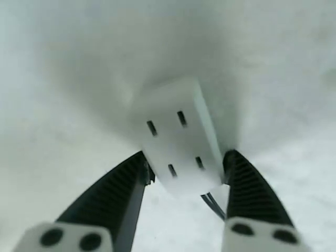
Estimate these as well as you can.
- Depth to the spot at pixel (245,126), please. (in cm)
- 10.5 centimetres.
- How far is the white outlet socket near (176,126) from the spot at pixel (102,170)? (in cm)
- 5.6 centimetres.
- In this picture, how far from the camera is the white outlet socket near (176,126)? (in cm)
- 10.0 centimetres.
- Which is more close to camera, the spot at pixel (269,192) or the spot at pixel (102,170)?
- The spot at pixel (269,192).
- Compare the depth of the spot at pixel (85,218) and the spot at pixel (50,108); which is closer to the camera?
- The spot at pixel (85,218).
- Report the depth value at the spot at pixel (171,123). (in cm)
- 10.0 centimetres.
